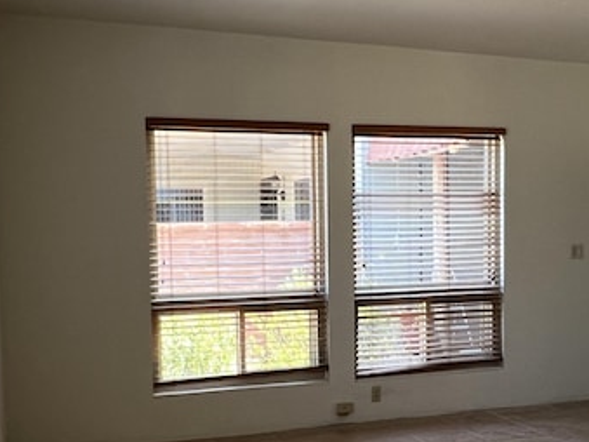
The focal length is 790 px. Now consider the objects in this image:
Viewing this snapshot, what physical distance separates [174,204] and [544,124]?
9.14 feet

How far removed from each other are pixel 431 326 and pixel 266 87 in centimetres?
202

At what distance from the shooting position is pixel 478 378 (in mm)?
5625

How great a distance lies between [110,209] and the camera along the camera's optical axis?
4.93 meters

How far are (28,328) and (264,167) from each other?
5.72ft

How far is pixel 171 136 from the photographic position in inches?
199

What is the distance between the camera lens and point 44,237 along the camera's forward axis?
4.83 metres

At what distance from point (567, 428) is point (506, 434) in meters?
0.45

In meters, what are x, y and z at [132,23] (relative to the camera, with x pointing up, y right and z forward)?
(1.17, -0.96, 4.94)

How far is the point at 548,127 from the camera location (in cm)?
580

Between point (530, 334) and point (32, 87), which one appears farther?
point (530, 334)

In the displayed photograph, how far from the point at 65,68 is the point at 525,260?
3393 millimetres

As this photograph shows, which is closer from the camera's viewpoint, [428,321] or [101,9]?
[101,9]

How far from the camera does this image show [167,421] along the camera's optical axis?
16.4 feet

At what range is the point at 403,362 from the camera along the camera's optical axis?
5.51 metres

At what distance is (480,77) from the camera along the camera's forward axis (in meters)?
5.63

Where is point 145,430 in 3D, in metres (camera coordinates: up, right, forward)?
(-1.32, -0.93, 4.96)

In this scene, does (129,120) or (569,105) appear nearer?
(129,120)

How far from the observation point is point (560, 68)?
5821 millimetres

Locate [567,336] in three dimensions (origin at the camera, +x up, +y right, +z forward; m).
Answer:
(-0.89, 2.10, 5.85)

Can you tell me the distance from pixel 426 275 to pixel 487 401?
3.45ft
